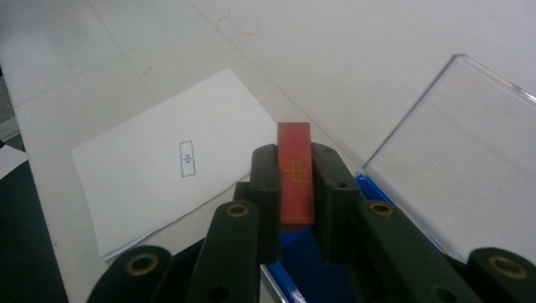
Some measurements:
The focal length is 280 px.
Q: How much does the paper at (164, 162) measure along its longest side? Report lengths in cm. Reply in plain English.
A: I'd put the paper at (164, 162) at 14.5 centimeters.
Q: distance from camera to the red block at (292, 131)? Report lengths in cm. Reply in plain English.
A: Its depth is about 9.9 centimeters.
Q: Could you work out the distance between the paper at (164, 162) and the red block at (292, 131)? Report lengths in cm. Reply in plain English.
A: Looks like 13.8 centimeters.
Q: What's the distance to the paper at (164, 162) from the camera position? Report lengths in cm. Reply in plain English.
A: Approximately 20.5 centimeters.
